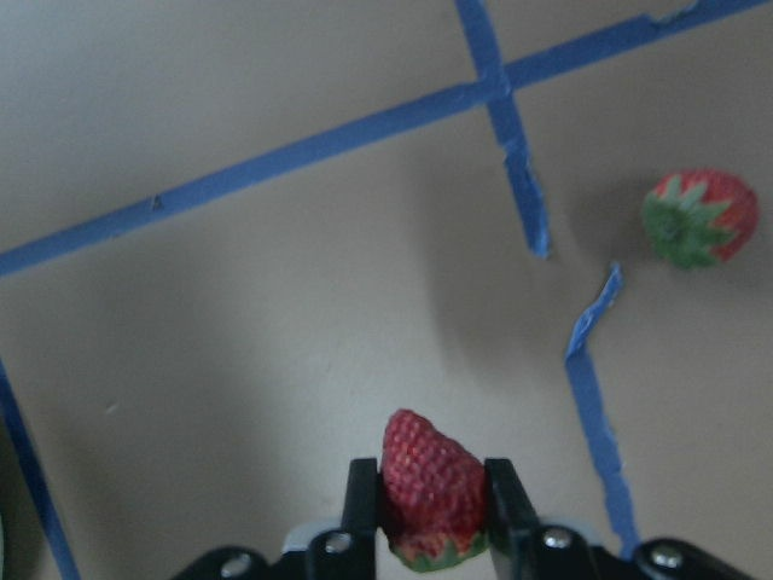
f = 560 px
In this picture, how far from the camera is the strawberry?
14.1 cm.
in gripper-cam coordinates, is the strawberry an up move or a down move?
Up.
